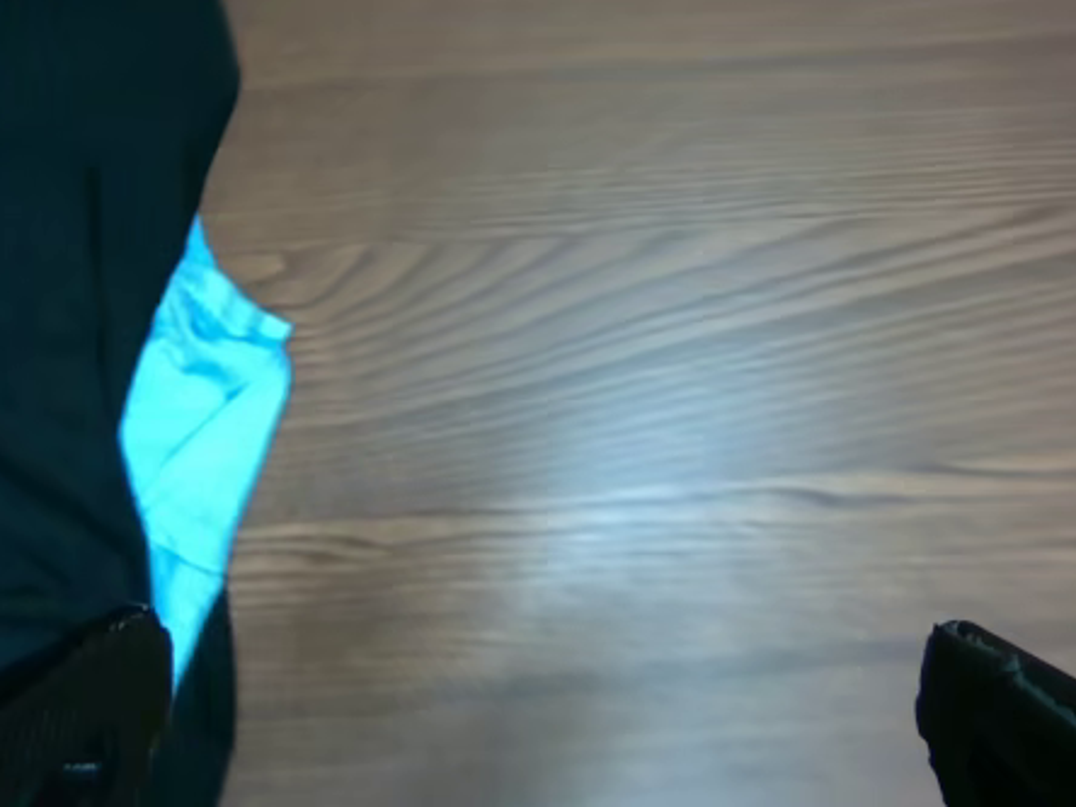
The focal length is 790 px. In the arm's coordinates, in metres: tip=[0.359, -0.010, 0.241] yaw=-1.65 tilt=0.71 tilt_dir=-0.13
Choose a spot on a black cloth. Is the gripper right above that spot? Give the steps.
Black cloth: pixel (6, 64)
Spot straight below the gripper: (519, 594)
Error right in the image ≈ -0.242 m
Error up in the image ≈ 0.234 m
Image right, in the arm's axes = (cos(yaw), sin(yaw)) = (cos(-1.65), sin(-1.65)) = (-0.079, -0.997)
Image up, in the arm's axes = (-sin(yaw), cos(yaw)) = (0.997, -0.079)
Move = error right × image right + error up × image up = -0.242 × (-0.079, -0.997) + 0.234 × (0.997, -0.079) = (0.252, 0.223) m
New position = tip + move = (0.359, -0.010) + (0.252, 0.223) = (0.611, 0.213) m
Distance to move = √(0.252² + 0.223²) = 0.337 m
Lined up (within 0.02 m)? 0.337 ≥ 0.02, so no
